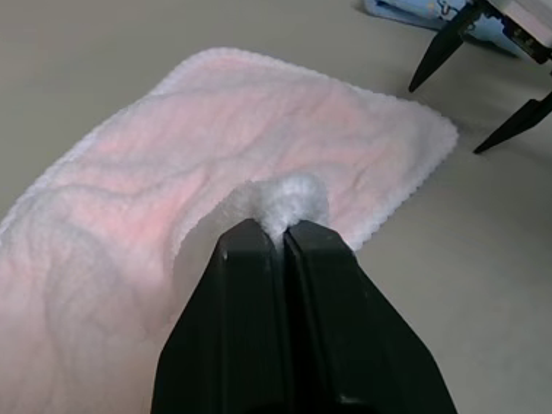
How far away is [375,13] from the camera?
0.576m

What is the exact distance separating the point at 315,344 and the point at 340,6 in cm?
55.7

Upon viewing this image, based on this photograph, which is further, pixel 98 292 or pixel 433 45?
pixel 433 45

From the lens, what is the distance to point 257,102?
1.320 feet

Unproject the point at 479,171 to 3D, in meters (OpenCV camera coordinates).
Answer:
(0.129, -0.023, 0.383)

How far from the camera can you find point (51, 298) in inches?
9.99

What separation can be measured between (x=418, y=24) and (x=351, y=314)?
1.782ft

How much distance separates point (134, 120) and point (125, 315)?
0.164m

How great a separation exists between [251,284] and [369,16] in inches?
21.09

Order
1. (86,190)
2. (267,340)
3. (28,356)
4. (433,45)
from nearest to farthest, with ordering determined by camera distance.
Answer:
(267,340), (28,356), (86,190), (433,45)

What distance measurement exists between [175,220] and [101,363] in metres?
0.087

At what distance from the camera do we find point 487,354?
0.884 feet

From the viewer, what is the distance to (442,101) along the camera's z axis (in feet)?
1.482

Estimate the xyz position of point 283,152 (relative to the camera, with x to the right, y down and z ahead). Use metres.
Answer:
(0.004, -0.034, 0.362)

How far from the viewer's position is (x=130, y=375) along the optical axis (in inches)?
9.02

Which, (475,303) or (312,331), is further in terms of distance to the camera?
(475,303)

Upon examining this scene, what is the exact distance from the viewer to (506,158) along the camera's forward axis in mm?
399

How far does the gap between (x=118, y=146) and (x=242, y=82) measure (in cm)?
11.9

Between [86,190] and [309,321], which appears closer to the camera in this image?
[309,321]

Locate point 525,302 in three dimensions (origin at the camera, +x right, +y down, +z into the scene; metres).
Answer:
(0.122, 0.047, 0.298)

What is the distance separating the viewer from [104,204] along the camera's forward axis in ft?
0.992

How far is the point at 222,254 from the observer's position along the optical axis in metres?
0.077

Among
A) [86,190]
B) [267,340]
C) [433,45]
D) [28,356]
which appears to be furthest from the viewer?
[433,45]
